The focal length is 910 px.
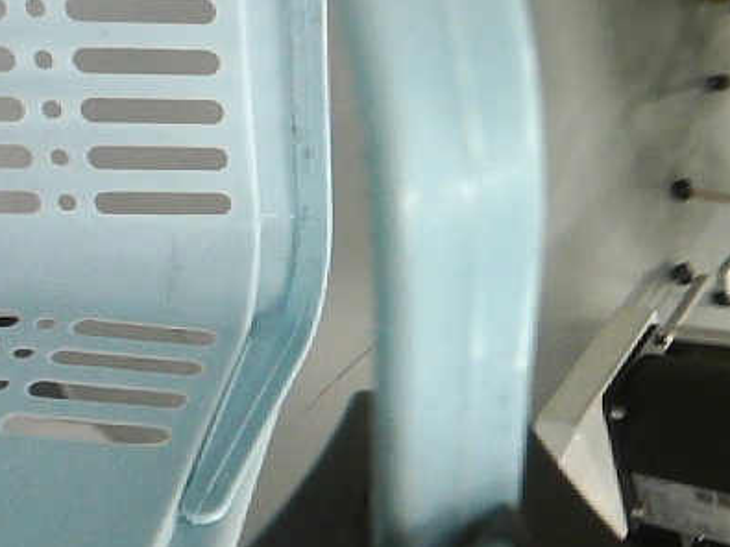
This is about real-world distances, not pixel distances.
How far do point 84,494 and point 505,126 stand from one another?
224 mm

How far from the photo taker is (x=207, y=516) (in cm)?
26.2

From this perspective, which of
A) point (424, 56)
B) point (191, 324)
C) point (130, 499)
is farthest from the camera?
point (191, 324)

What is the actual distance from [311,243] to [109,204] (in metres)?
0.072

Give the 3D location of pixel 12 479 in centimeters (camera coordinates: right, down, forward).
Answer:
(-9.8, 5.7, 26.8)

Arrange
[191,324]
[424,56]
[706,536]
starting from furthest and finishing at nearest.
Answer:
[706,536] > [191,324] > [424,56]

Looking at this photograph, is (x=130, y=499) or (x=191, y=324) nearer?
(x=130, y=499)

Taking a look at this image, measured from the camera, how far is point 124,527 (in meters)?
0.257

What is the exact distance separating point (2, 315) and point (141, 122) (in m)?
0.079

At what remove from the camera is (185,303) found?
0.321 metres

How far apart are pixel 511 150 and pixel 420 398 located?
0.91 inches

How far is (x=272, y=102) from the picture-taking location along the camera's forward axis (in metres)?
0.291

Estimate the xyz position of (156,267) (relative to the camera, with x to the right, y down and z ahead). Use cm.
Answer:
(-7.2, -0.2, 32.2)

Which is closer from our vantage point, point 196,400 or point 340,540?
point 340,540

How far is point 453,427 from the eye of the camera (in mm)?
82

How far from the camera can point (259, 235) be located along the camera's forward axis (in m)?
0.304

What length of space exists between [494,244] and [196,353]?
0.821 feet

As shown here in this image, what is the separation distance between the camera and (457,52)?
0.074 meters

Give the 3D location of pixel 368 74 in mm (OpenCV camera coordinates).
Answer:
(0, -16, 75)

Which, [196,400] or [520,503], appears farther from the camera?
[196,400]

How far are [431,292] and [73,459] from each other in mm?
225

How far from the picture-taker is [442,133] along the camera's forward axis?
0.075 m

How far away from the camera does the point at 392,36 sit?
74mm
